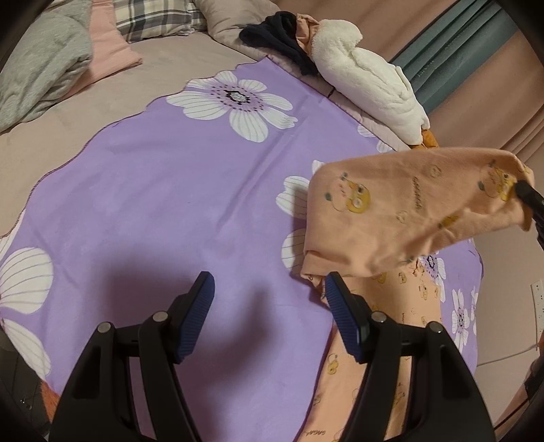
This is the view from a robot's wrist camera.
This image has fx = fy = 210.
If I'm looking through this camera, how far away is the surface at 315,103?
A. 85.4 centimeters
B. 28.1 centimeters
C. 49.0 centimeters
D. 149.0 centimeters

C

camera to the surface at 371,223 distance pls
A. 29.2 centimeters
B. 18.0 centimeters
C. 47.4 centimeters

B

Is the surface at 317,346 in front of the surface at 320,146, as seen from the camera?
A. Yes
B. No

A

Which of these two is further from the camera: the surface at 377,104, the surface at 128,296?
A. the surface at 128,296
B. the surface at 377,104

B

What depth would a depth sensor at the camera report for the surface at 185,295?
A. 14.2 centimeters
B. 5.5 centimeters
C. 8.8 centimeters

C

What distance is there between the surface at 371,223 and the surface at 185,295?
A. 9.7 centimeters
B. 16.6 centimeters

B

